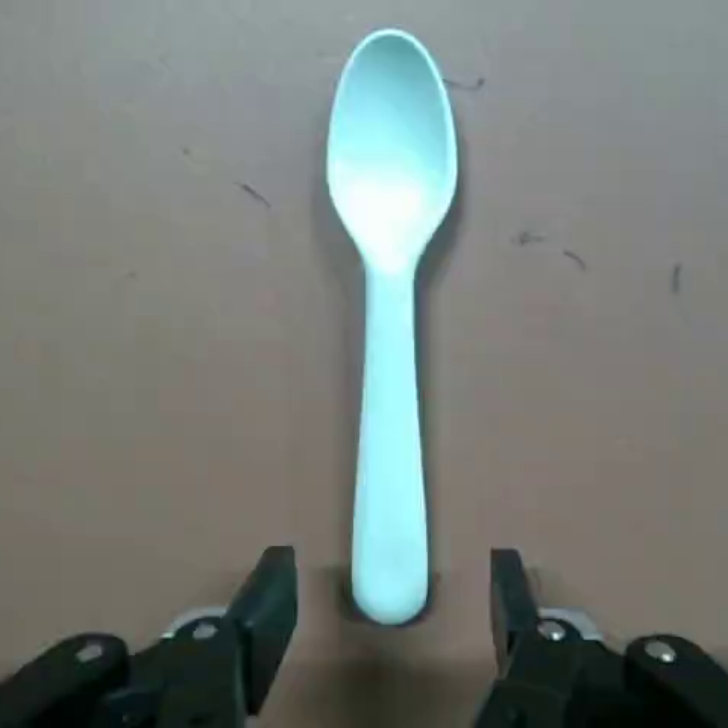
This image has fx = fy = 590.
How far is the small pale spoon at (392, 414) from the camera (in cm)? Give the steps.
Real size ≈ 15.5 cm
Endpoints: (392, 29), (392, 624)
Size in the image = 624 - 29 = 595 px
Distance from the camera = focal length · real size / size in the image = 590 · 15.5 / 595 = 15.4 cm
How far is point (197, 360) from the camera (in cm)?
16.4
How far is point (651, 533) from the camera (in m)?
0.167
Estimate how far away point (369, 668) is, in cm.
17.6
